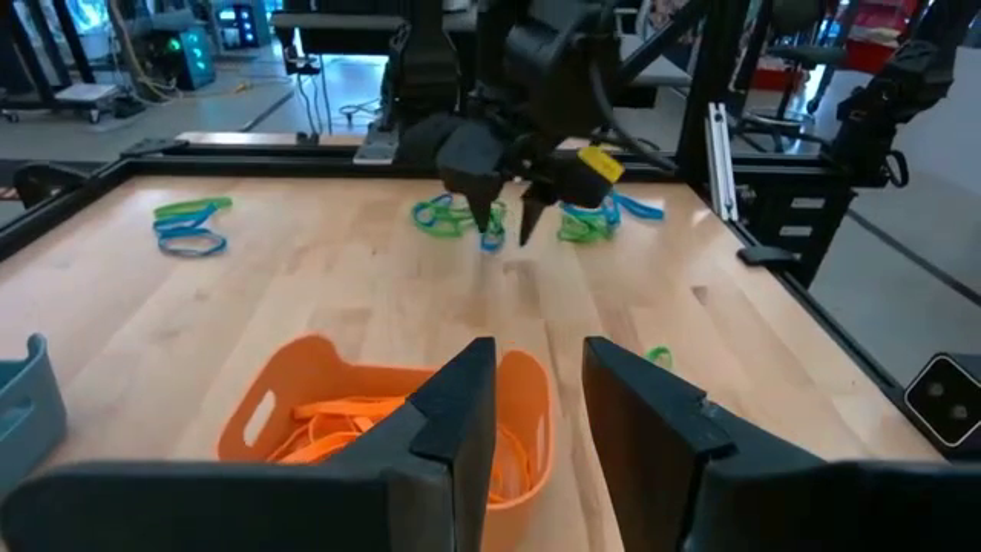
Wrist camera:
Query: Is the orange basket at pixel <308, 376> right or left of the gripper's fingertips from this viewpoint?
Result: left
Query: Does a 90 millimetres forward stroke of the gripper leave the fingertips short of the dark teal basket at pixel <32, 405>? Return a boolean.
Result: True
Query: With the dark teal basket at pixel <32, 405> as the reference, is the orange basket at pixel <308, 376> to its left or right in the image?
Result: right
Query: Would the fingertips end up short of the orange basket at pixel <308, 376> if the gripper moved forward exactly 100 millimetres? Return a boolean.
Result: True
